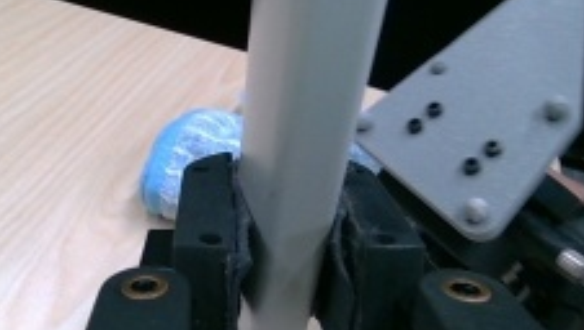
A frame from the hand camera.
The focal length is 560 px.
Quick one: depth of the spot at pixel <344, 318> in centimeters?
Maybe 8.2 cm.
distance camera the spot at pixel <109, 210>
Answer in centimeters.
Somewhere near 31.4 cm.
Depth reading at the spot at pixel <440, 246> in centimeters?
The camera is 15.7 cm from the spot at pixel <440, 246>.
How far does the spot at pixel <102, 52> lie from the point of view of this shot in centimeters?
Approximately 44.4 cm.
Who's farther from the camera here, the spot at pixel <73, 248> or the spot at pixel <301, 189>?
The spot at pixel <73, 248> is the more distant one.
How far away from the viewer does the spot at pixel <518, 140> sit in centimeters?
Looks like 14.8 cm.
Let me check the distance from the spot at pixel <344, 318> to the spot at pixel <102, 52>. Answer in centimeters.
About 41.3 cm, straight-line.
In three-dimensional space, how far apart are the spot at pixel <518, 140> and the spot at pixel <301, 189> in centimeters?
About 8.8 cm apart.
